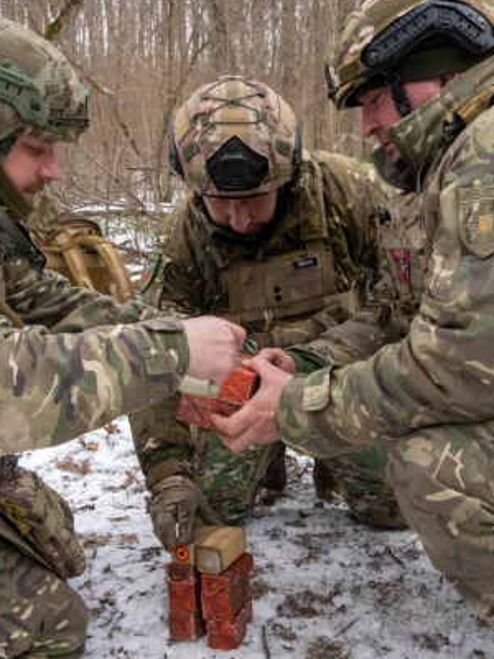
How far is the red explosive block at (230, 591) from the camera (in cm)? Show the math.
Edges: (250, 553), (204, 619)
Physical span: about 26.6 cm
Apparent span = sqrt((250 - 204)^2 + (619 - 553)^2) = 80 px
Focal length: about 720 px
Distance = focal length * physical span / apparent span = 720 * 26.6 / 80 = 239.4 cm
